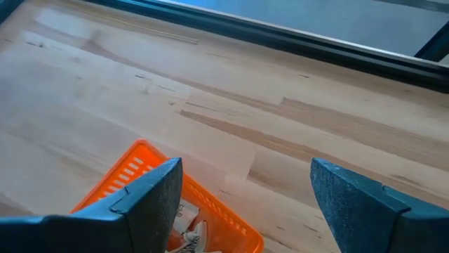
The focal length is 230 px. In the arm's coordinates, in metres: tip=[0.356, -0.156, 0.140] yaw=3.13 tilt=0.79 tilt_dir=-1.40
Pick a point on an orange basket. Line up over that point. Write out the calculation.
Orange basket: at (233, 237)
Going straight down, the gripper lands at: (261, 200)
Offset right in the picture ≈ -0.031 m
Offset up in the picture ≈ -0.036 m
Picture right, in the arm's axes = (cos(yaw), sin(yaw)) = (cos(3.13), sin(3.13)) = (-1.000, 0.012)
Picture up, in the arm's axes = (-sin(yaw), cos(yaw)) = (-0.012, -1.000)
Move = offset right * picture right + offset up * picture up = -0.031 * (-1.000, 0.012) + (-0.036) * (-0.012, -1.000) = (0.031, 0.036) m
Target = tip + move = (0.356, -0.156) + (0.031, 0.036) = (0.387, -0.120) m
Distance to move = sqrt(0.031^2 + 0.036^2) = 0.048 m
Lined up before the move (within 0.02 m)? 0.048 >= 0.02, so no
